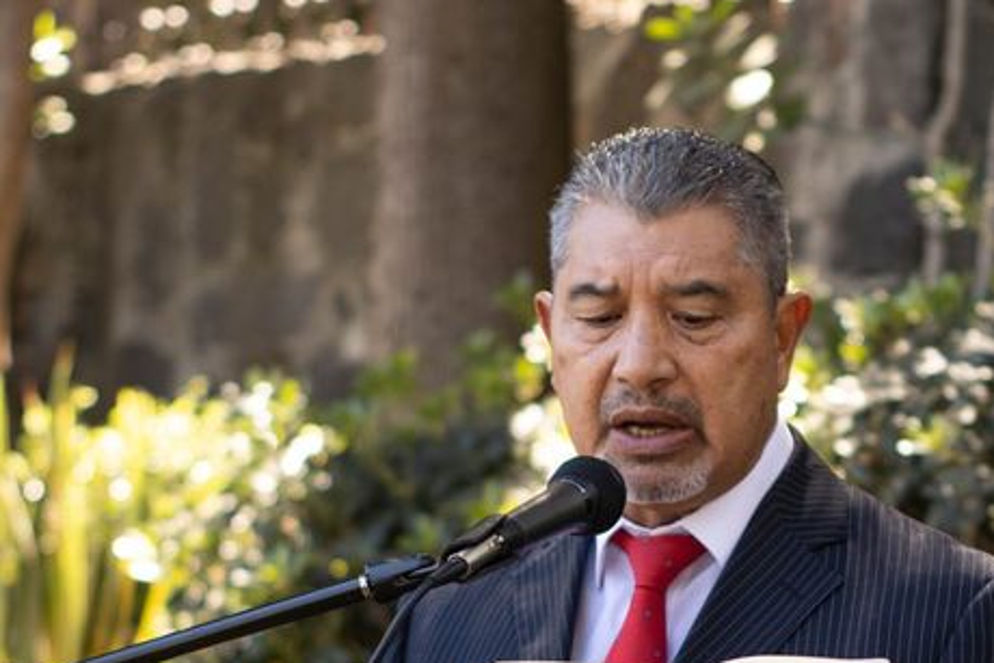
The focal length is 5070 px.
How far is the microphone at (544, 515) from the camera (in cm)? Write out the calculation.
Edge pixels: (438, 559), (626, 493)
True span across the view ≈ 20.3 cm
Apparent span = √((626 - 438)² + (559 - 493)²) = 199 px
Depth = focal length · true span / apparent span = 5070 · 20.3 / 199 = 517.2 cm
